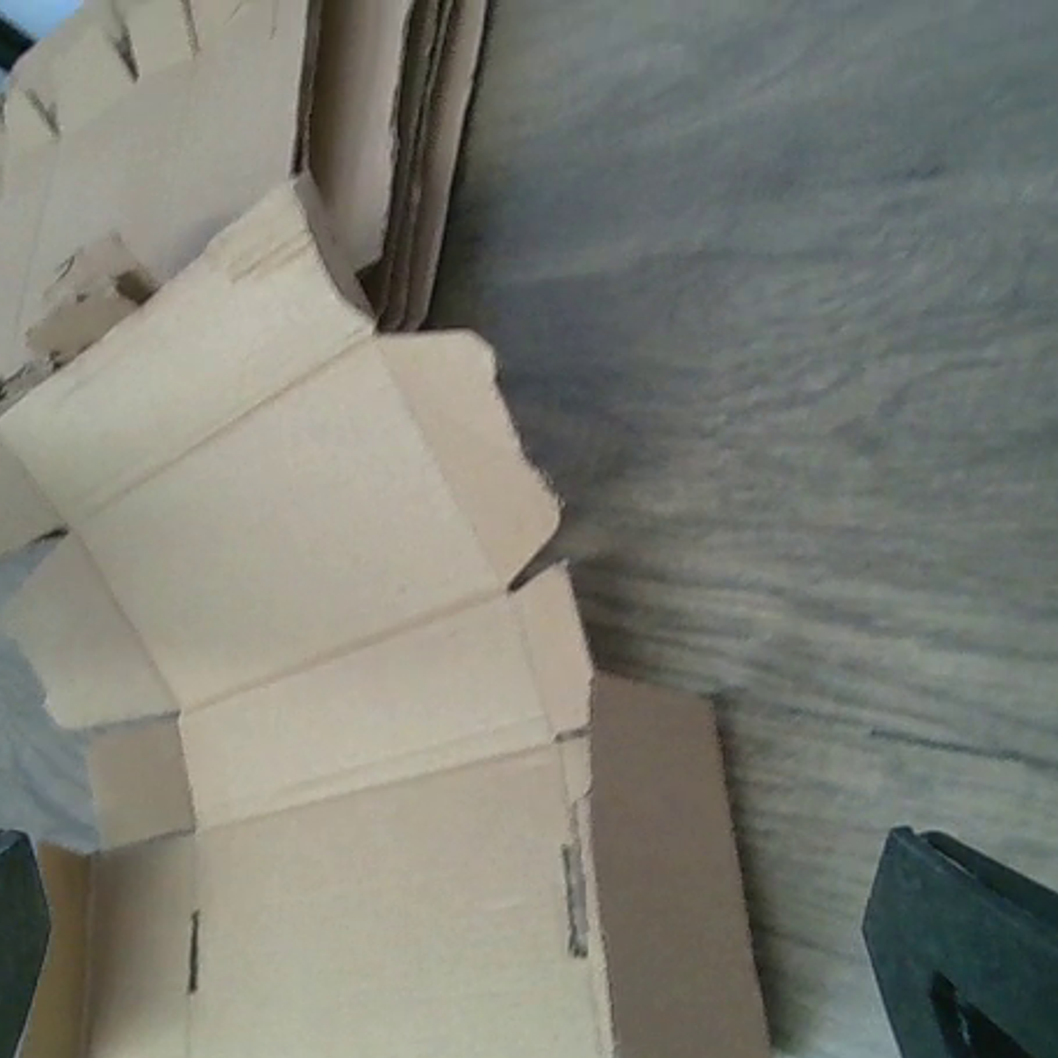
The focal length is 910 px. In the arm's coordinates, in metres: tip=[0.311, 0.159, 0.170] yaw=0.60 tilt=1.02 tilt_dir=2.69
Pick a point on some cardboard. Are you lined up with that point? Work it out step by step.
Cardboard: at (382, 905)
Spot straight below the gripper: (882, 914)
Gap right in the image ~ -0.158 m
Gap up in the image ~ 0.005 m
Image right, in the arm's axes = (cos(yaw), sin(yaw)) = (cos(0.60), sin(0.60)) = (0.825, 0.565)
Image up, in the arm's axes = (-sin(yaw), cos(yaw)) = (-0.565, 0.825)
Move = gap right * image right + gap up * image up = -0.158 * (0.825, 0.565) + 0.005 * (-0.565, 0.825) = (-0.133, -0.085) m
New position = tip + move = (0.311, 0.159) + (-0.133, -0.085) = (0.178, 0.074) m
Distance to move = sqrt((-0.133)**2 + (-0.085)**2) = 0.158 m
Lined up (within 0.02 m)? 0.158 >= 0.02, so no
